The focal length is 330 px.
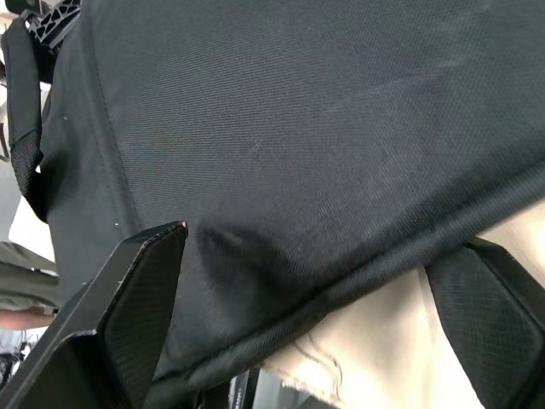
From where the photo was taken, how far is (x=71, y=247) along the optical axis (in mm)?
180

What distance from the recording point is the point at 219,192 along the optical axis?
113 millimetres

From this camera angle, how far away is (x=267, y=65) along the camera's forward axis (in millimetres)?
108

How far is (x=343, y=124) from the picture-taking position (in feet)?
0.300

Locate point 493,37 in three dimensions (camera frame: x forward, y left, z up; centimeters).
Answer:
(7.5, -4.9, 3.7)

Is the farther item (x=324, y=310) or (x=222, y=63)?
(x=222, y=63)

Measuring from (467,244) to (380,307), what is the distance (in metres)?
0.035

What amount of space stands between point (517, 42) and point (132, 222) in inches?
5.47

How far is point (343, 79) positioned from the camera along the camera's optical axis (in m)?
0.096

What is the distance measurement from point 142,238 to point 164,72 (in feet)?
0.303

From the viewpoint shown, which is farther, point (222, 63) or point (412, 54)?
point (222, 63)

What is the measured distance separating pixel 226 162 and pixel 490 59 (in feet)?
0.252

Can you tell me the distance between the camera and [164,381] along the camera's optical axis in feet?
0.371

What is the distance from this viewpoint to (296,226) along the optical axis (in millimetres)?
93

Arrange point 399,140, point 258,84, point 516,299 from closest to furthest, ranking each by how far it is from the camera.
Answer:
point 516,299, point 399,140, point 258,84

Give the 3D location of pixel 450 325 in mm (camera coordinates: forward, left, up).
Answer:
(83, -44, -30)

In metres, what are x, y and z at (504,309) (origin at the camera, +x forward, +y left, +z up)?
(0.065, -0.045, -0.021)

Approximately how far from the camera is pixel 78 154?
186 millimetres

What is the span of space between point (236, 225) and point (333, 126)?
42mm

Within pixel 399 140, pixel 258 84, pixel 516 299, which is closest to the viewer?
pixel 516 299

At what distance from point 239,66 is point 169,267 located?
0.233ft

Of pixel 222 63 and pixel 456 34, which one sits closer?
pixel 456 34

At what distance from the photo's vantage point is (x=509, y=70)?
0.071 m
